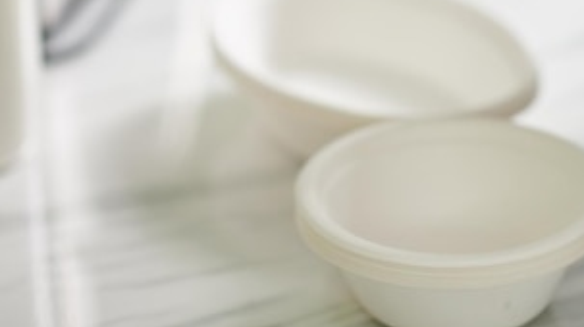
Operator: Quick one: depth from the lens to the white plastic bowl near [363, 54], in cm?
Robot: 146.9 cm
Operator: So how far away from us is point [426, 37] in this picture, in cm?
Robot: 145.6 cm
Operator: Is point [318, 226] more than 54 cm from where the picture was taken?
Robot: Yes
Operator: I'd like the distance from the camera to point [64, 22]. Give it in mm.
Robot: 1525 mm
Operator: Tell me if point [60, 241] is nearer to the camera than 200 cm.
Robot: Yes
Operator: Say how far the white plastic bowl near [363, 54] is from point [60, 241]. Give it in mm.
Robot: 219 mm
